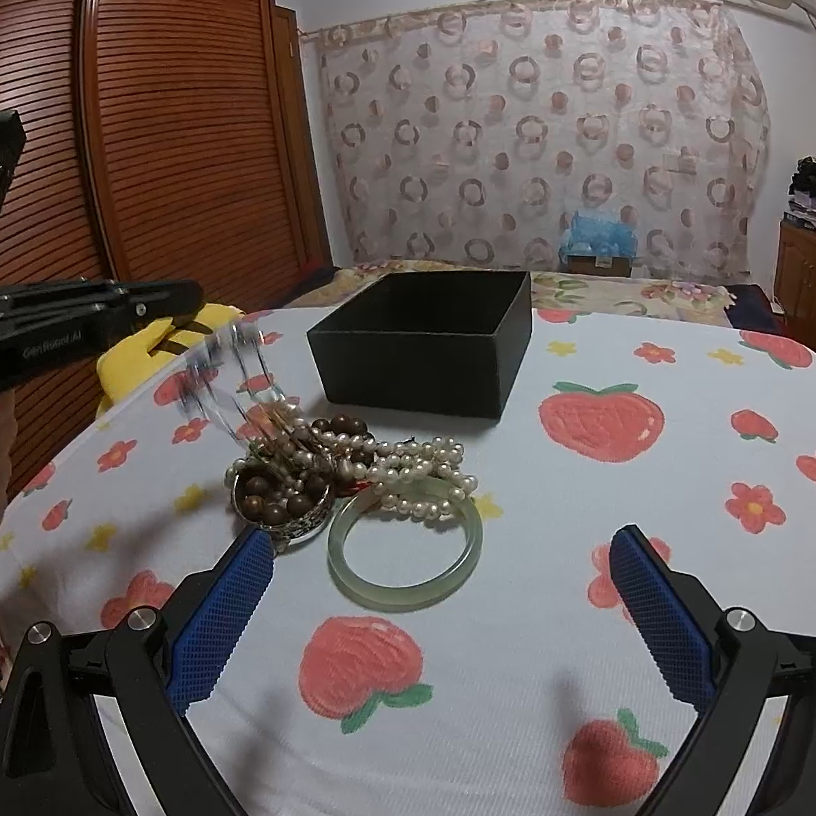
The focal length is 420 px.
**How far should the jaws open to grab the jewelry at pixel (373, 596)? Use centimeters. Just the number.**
7.3

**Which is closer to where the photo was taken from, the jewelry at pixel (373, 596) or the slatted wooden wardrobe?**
jewelry

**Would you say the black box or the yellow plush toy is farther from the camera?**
yellow plush toy

